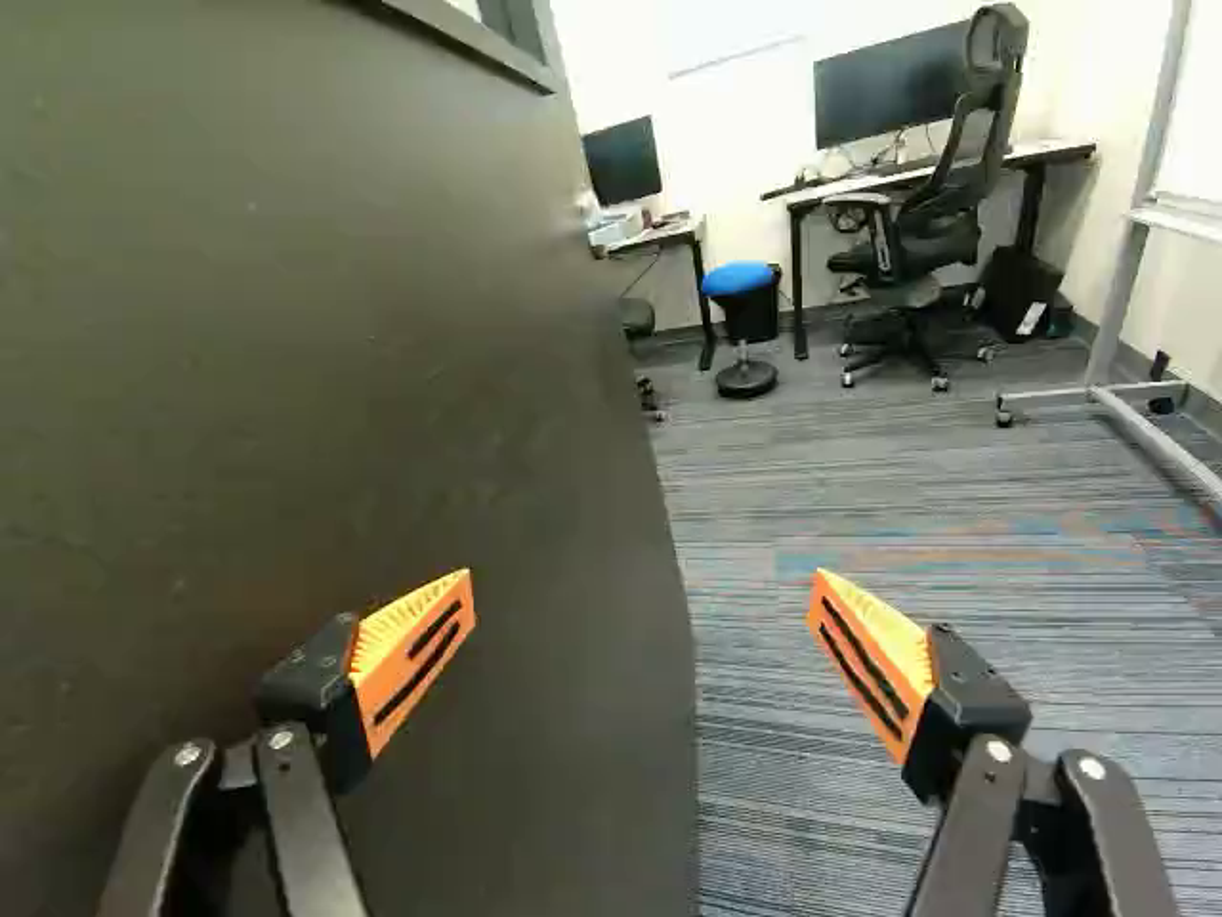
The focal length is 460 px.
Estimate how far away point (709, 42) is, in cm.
218.4
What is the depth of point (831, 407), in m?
1.998
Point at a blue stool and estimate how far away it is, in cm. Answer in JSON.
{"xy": [739, 287], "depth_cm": 194.0}
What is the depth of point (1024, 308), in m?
2.058
